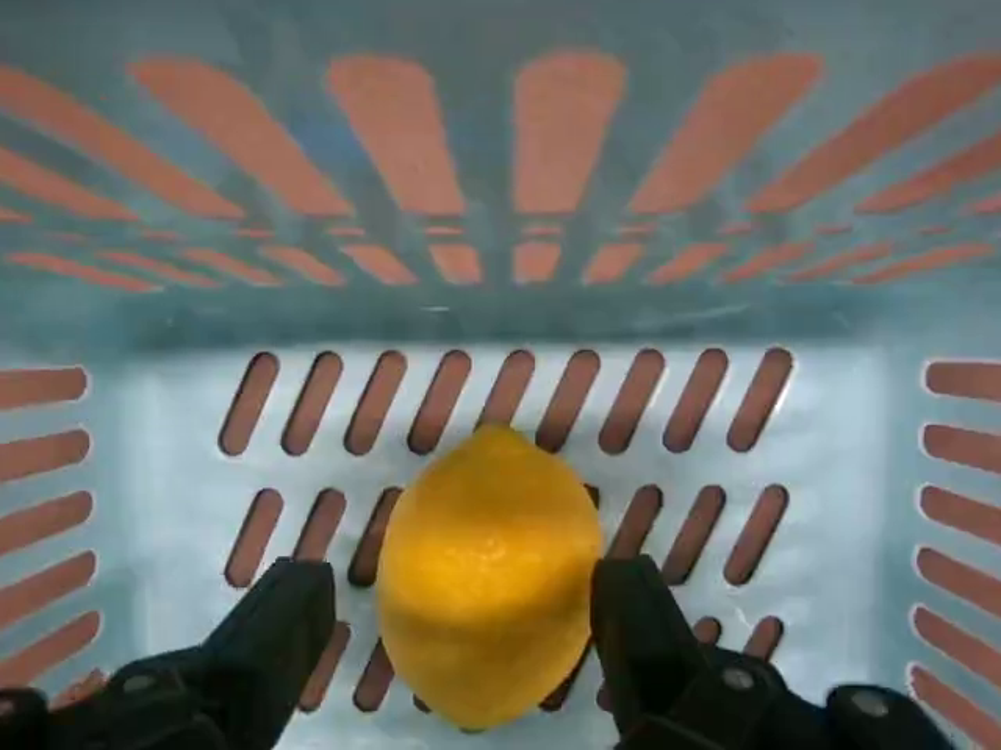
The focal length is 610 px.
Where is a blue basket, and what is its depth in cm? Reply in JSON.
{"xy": [174, 453], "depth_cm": 20.6}
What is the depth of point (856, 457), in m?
0.20
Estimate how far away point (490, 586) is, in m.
0.15
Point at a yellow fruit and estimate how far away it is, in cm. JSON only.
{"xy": [488, 580], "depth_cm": 14.9}
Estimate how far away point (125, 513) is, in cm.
20.0
